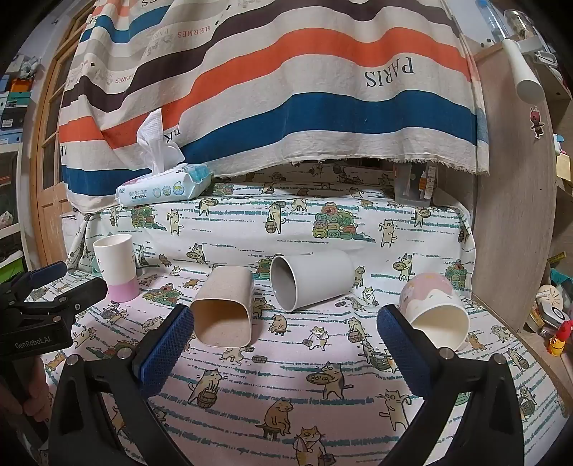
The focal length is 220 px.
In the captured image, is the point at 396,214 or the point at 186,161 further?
the point at 186,161

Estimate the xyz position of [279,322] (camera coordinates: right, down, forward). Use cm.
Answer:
(-0.9, 10.9, 28.5)

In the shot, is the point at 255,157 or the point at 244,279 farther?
the point at 255,157

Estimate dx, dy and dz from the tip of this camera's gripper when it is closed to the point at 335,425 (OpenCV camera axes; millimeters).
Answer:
(39, 116, 3)

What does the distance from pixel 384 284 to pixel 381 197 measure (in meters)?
0.174

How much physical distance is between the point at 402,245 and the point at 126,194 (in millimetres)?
562

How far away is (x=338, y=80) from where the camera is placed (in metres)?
0.279

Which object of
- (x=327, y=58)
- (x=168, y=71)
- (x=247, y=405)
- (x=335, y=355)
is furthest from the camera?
(x=168, y=71)

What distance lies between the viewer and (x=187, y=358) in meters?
0.206

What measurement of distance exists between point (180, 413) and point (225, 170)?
17.22 inches

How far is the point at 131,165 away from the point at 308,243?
0.487 metres

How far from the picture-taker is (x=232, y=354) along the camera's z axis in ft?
0.726

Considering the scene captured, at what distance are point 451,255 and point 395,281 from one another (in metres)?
0.143

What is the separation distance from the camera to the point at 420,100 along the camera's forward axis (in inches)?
9.36

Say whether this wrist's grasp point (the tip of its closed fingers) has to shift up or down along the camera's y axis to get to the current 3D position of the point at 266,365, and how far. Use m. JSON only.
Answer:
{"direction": "down", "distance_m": 0.095}

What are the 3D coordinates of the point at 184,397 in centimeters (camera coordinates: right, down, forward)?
(-9.6, 14.7, 15.3)

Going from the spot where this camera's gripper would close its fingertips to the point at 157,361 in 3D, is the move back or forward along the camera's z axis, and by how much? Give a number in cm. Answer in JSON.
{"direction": "back", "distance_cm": 6.4}

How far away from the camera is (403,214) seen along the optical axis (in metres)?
0.347

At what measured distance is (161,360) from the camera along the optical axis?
0.068 m

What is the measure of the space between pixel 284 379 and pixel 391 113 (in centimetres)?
42.1

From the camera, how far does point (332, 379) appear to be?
0.186 meters

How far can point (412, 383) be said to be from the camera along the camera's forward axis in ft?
0.204

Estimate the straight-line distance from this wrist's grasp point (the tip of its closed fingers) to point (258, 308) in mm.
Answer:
203

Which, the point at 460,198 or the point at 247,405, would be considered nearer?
the point at 247,405

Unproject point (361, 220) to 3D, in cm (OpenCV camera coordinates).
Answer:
(12.6, -3.6, 35.4)

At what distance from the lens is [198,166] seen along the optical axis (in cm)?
42.8

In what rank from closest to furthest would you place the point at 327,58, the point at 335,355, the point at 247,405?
the point at 247,405, the point at 335,355, the point at 327,58
